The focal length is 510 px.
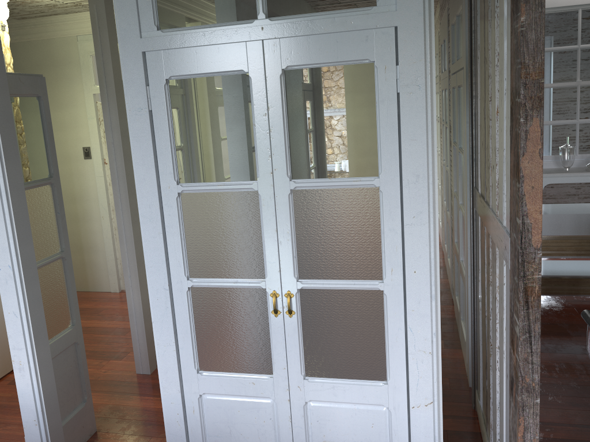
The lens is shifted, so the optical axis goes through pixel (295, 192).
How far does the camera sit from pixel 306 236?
213 cm

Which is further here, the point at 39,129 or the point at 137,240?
the point at 137,240

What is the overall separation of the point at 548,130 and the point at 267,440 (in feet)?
12.1

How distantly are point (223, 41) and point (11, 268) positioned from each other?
1.52 m

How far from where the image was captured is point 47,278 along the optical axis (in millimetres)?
2816

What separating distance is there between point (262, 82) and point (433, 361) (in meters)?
1.33

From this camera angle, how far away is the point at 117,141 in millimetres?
3551

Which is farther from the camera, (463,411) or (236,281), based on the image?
(463,411)

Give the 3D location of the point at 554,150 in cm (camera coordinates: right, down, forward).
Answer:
(233, -38, 459)

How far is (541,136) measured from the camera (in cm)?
160

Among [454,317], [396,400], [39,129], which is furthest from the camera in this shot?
[454,317]

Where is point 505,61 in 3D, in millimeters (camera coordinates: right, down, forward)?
(783, -486, 1897)

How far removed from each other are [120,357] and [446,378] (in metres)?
2.53

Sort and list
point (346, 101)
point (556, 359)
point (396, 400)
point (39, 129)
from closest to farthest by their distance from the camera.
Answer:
point (346, 101)
point (396, 400)
point (39, 129)
point (556, 359)

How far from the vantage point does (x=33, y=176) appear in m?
2.74

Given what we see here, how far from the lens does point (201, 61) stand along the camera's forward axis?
81.9 inches

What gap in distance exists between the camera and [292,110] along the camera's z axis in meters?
2.05

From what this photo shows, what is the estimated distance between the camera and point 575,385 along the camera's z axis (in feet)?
10.9

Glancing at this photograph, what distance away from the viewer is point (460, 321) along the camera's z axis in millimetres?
3923

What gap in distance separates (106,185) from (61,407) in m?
2.99

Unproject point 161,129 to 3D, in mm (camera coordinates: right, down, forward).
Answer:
(-571, -270, 2174)

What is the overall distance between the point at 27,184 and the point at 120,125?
38.2 inches

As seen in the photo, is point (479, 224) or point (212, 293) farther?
point (479, 224)
